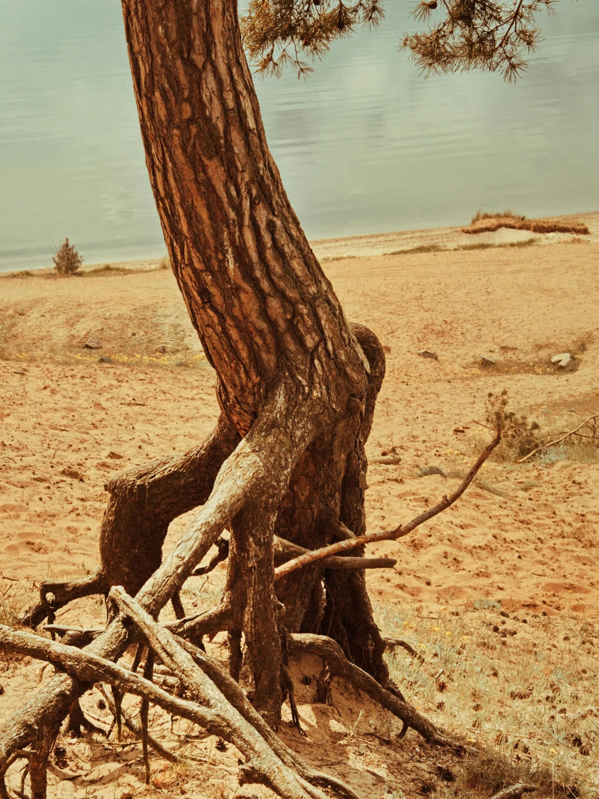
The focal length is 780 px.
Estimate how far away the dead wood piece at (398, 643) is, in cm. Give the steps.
Endpoints: (382, 639), (417, 652)
True size ≈ 17.1 cm
Size in the image = sqrt((417 - 382)^2 + (652 - 639)^2) = 37 px
Depth = focal length * true size / size in the image = 780 * 17.1 / 37 = 360.5 cm
